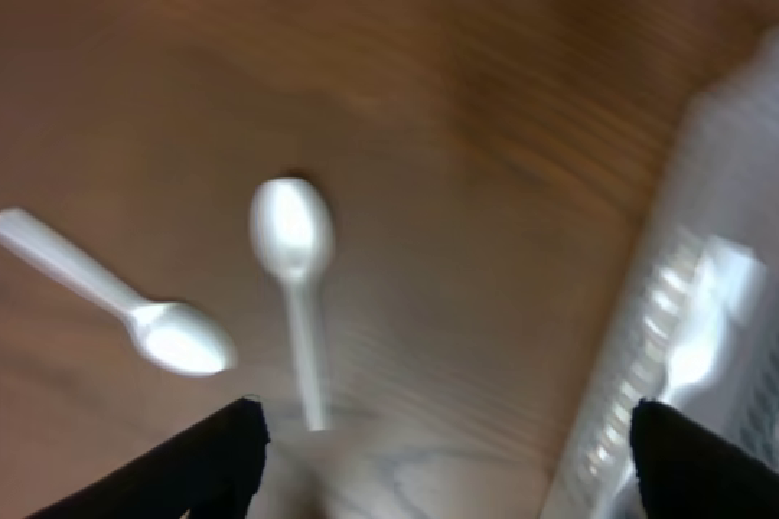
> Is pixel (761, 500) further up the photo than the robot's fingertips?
No.
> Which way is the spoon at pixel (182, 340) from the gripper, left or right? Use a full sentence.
With respect to the fingers, the spoon at pixel (182, 340) is located on the left.
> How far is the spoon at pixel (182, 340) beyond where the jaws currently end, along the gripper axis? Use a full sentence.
Looking down the gripper's axis, the fingertips are behind the spoon at pixel (182, 340) by 179 millimetres.
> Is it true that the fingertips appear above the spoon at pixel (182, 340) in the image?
No.
